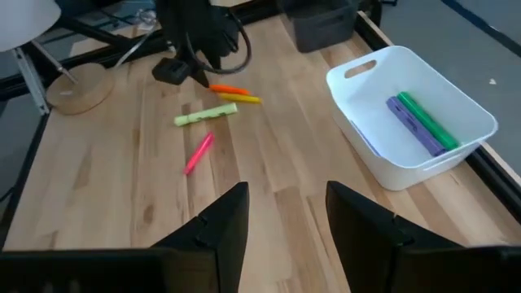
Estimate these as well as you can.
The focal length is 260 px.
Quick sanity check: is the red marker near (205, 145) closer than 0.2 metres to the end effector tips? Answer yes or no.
No
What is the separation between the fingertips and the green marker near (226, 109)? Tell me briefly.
Close to 0.403 metres.
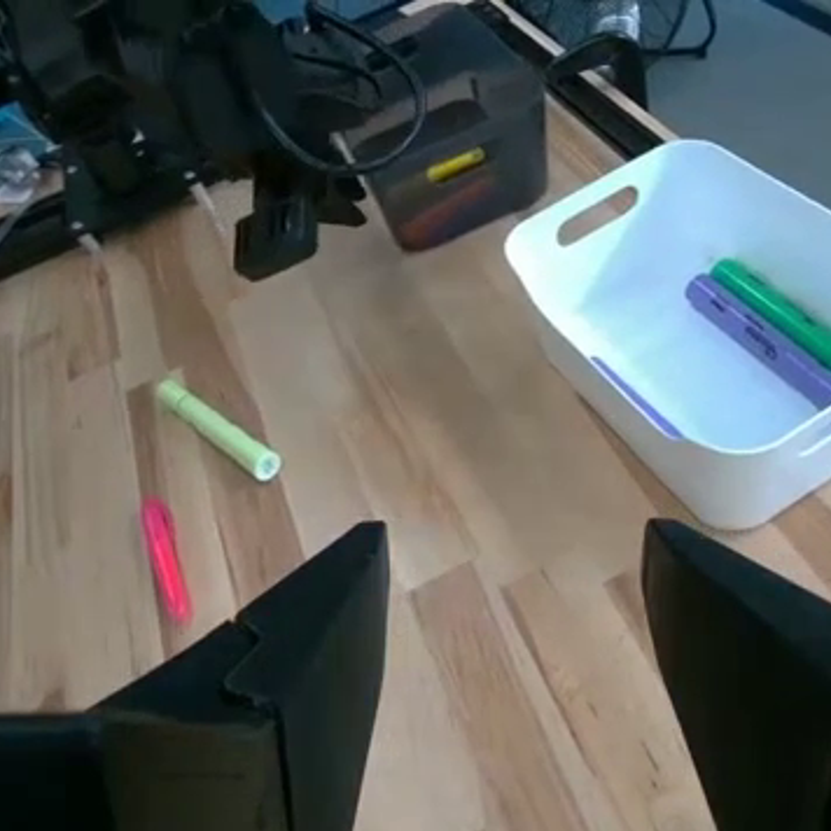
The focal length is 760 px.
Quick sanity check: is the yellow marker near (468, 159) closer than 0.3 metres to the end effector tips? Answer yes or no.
No
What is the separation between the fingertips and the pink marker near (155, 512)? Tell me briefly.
Close to 0.399 metres.
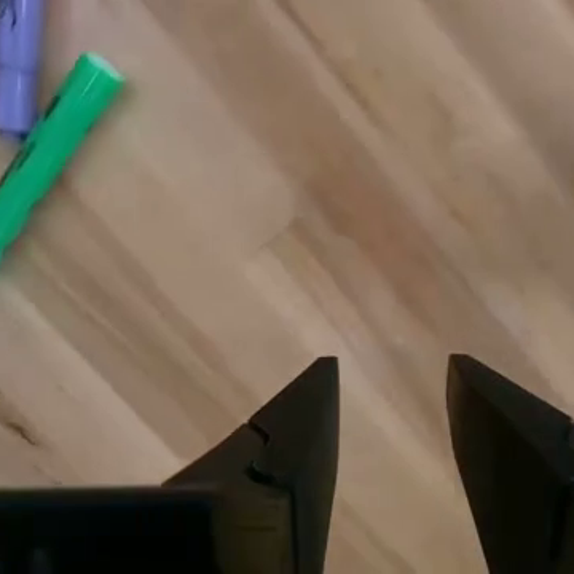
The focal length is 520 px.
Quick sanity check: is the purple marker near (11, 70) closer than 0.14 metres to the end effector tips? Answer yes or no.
No
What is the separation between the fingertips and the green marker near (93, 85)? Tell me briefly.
Close to 0.184 metres.
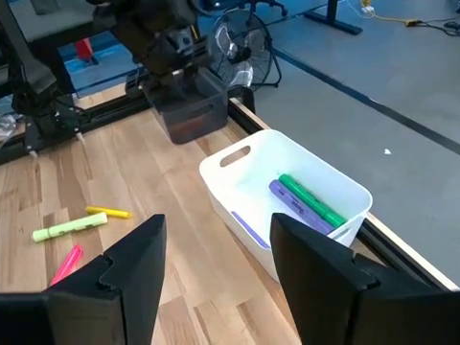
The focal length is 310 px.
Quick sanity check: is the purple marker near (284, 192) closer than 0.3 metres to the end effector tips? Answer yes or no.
No
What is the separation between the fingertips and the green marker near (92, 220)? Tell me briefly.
Close to 0.423 metres.
